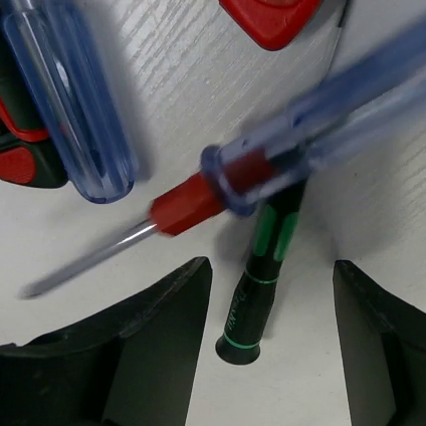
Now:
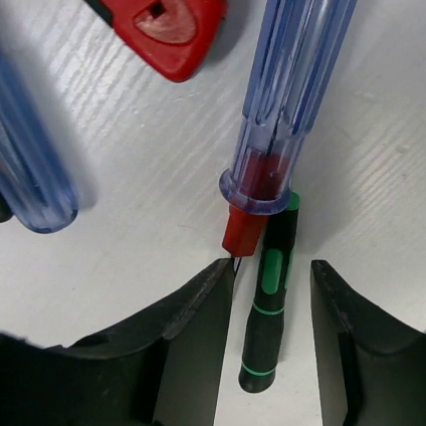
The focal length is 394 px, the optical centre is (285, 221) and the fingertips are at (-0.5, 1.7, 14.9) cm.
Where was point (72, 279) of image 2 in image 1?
[118, 254]
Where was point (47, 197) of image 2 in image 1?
[106, 166]
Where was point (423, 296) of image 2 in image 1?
out of view
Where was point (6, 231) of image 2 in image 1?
[60, 197]
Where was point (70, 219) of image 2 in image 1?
[126, 191]
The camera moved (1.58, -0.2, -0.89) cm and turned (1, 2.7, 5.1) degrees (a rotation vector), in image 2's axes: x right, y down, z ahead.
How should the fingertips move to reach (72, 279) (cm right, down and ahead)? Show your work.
Same point in image 1: (118, 254)
Lens distortion: small
Without the rotation = (118, 254) rotated by (-1, -2.7, -5.1) degrees = (99, 278)
Disparity in x = 99 − 72 = 27 px
Pixels from centre = 99 − 285 = -186 px
Depth = (focal length × move right − pixels from centre × move ahead) ÷ disparity = (394 × 1.58 − (-186) × (-0.89)) ÷ 27 = (622.52 − 165.54) ÷ 27 = 456.98 ÷ 27 = 16.9 cm
Right of the camera = (x − centre x) × depth ÷ focal length = (72 − 285) × 16.9 ÷ 394 = -9.1 cm
Down from the camera = (y − centre y) × depth ÷ focal length = (279 − 221) × 16.9 ÷ 394 = 2.5 cm
From the fingertips = (right, down, depth) − fingertips = (-9.1, 2.5, 16.9) − (-0.5, 1.7, 14.9) = (-8.6, 0.8, 2.0) cm
Would the fingertips close on that exact spot? no
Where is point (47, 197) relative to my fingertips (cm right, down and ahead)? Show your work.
Same point in image 1: (106, 166)
Lens distortion: small
Without the rotation = (106, 166) rotated by (-1, -2.7, -5.1) degrees = (79, 189)
Disparity in x = 79 − 47 = 32 px
Pixels from centre = 79 − 285 = -206 px
Depth = (focal length × move right − pixels from centre × move ahead) ÷ disparity = (394 × 1.58 − (-206) × (-0.89)) ÷ 32 = (622.52 − 183.34) ÷ 32 = 439.18 ÷ 32 = 13.7 cm
Right of the camera = (x − centre x) × depth ÷ focal length = (47 − 285) × 13.7 ÷ 394 = -8.3 cm
Down from the camera = (y − centre y) × depth ÷ focal length = (197 − 221) × 13.7 ÷ 394 = -0.8 cm
From the fingertips = (right, down, depth) − fingertips = (-8.3, -0.8, 13.7) − (-0.5, 1.7, 14.9) = (-7.8, -2.5, -1.2) cm
Would the fingertips close on that exact spot? no
